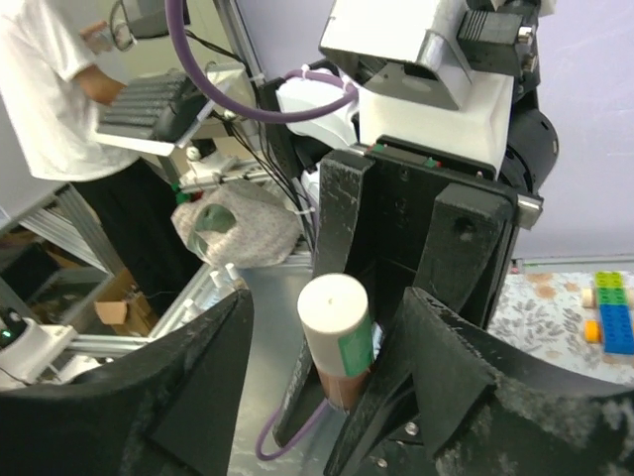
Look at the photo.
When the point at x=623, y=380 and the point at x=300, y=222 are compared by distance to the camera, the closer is the point at x=623, y=380.
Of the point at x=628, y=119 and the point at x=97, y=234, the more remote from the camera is the point at x=97, y=234.
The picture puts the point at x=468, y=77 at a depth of 140 millimetres.
